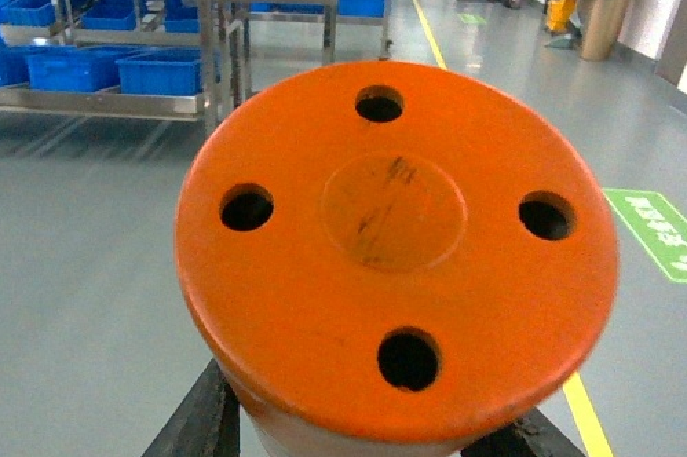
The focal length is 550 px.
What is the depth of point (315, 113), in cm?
6.8
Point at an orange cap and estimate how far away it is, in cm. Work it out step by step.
Pixel: (399, 256)
Edge pixels: (212, 350), (577, 154)
Span in pixels = sqrt((577 - 212)^2 + (350 - 154)^2) = 414 px
Actual span: about 5.0 cm
Distance = focal length * actual span / span in pixels = 550 * 5.0 / 414 = 6.6 cm
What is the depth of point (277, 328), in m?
0.065
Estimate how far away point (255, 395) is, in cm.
6.7
